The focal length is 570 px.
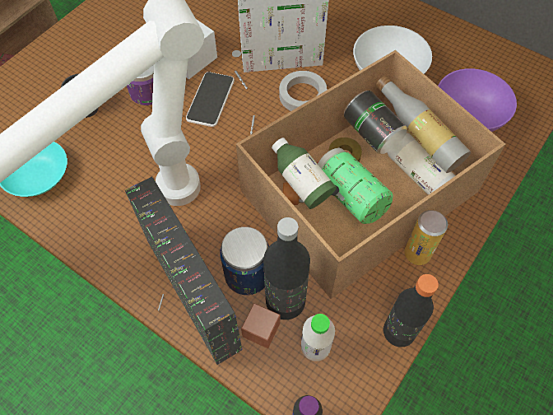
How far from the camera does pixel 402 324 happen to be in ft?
3.086

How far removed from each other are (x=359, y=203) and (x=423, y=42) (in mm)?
532

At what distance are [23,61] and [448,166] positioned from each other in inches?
40.95

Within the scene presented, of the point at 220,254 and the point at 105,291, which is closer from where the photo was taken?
the point at 220,254

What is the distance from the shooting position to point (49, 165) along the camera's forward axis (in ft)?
4.037

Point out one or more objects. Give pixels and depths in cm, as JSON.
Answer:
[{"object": "bottle", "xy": [425, 127], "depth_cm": 109.2}, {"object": "can", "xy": [425, 237], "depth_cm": 101.3}]

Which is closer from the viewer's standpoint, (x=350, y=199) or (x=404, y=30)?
(x=350, y=199)

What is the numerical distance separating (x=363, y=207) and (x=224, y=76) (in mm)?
533

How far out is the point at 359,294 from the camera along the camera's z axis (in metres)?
1.085

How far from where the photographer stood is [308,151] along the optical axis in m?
1.245

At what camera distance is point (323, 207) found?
46.37 inches

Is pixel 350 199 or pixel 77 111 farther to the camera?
pixel 350 199

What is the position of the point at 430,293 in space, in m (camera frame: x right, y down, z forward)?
(0.229, 0.128, 0.844)

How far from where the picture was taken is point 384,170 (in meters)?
1.223

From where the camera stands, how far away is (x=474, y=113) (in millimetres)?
1299

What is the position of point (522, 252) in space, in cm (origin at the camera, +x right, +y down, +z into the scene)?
(79.5, 14.5, 184.1)

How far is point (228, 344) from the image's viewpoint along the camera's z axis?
0.960 meters

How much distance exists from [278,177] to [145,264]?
333 mm
